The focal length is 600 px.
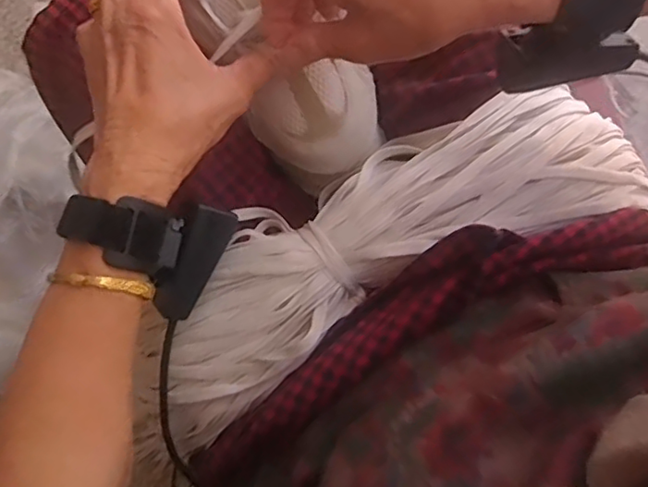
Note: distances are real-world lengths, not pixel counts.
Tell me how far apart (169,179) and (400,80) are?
18.1cm

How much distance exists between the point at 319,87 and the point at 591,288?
21.0 cm

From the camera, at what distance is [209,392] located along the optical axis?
0.376 meters

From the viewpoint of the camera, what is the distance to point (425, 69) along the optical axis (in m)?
0.405

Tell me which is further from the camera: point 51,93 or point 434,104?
point 51,93

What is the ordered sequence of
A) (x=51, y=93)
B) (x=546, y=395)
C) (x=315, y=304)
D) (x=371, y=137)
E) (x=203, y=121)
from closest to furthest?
(x=546, y=395) → (x=203, y=121) → (x=315, y=304) → (x=371, y=137) → (x=51, y=93)

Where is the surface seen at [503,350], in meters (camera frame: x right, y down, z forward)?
(0.094, 0.056, 0.314)

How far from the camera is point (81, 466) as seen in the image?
0.274m

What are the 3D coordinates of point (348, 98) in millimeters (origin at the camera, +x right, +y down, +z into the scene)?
(16, -98, 406)

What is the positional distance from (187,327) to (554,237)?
0.227 m

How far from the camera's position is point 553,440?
0.798 ft

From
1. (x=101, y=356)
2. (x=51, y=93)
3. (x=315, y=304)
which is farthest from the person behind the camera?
(x=51, y=93)

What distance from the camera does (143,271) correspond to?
307 millimetres

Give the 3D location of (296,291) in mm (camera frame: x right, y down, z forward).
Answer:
(-17, 30, 369)

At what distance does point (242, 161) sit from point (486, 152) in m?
0.167

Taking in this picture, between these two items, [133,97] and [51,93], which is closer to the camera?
[133,97]

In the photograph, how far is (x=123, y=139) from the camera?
31.2 cm

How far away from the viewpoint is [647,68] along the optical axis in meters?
0.823

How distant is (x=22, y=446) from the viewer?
27.0 centimetres

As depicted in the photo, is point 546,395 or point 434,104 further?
point 434,104

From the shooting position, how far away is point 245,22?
0.373 meters

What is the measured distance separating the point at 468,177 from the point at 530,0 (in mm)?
119

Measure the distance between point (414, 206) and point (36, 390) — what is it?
22.9cm
